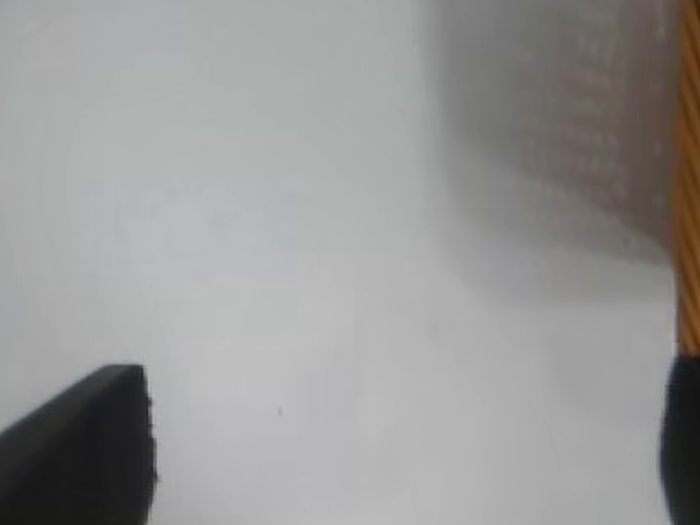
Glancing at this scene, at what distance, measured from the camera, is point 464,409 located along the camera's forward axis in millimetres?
297

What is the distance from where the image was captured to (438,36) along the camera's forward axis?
0.916 ft

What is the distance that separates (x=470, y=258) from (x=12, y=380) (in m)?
0.153

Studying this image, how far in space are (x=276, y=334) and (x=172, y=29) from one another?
10.2 cm

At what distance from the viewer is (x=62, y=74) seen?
0.280 m

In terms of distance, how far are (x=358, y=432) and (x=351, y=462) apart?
1.1 cm

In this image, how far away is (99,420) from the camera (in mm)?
108

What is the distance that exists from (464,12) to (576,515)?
174 mm

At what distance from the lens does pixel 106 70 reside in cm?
27.9

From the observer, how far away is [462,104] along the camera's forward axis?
0.282 meters

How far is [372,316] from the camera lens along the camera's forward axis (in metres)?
0.292

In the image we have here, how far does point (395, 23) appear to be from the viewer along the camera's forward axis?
27.8 cm

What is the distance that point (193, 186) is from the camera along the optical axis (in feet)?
0.934

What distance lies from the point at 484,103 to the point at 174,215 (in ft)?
0.348

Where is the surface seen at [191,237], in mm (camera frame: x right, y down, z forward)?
(-50, -8, 287)

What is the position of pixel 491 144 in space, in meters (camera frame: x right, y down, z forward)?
(0.046, -0.039, 0.284)

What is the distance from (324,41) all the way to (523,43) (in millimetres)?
64

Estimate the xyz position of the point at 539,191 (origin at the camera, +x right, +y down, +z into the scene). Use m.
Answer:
(0.062, -0.023, 0.286)
